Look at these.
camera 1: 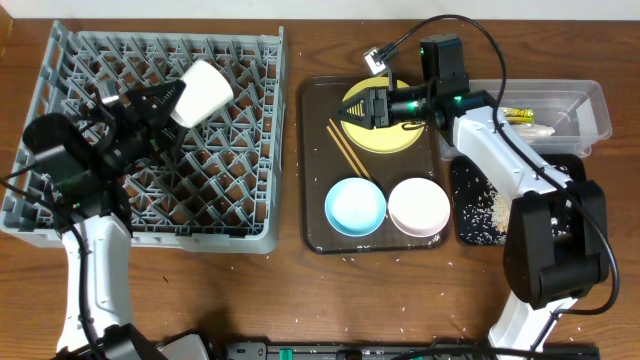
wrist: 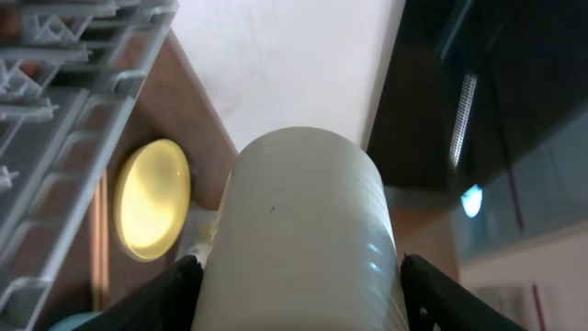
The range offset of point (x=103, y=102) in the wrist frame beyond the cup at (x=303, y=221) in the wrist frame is 0.19 m.
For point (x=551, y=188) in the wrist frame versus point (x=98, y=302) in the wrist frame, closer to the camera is point (x=98, y=302) in the wrist frame.
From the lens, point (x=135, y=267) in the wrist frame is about 0.45 m away.
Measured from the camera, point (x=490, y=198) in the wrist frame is 3.19 m away.
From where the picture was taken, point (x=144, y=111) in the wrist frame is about 0.45 m away.
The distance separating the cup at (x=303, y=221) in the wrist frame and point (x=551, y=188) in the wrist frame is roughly 3.39 m.
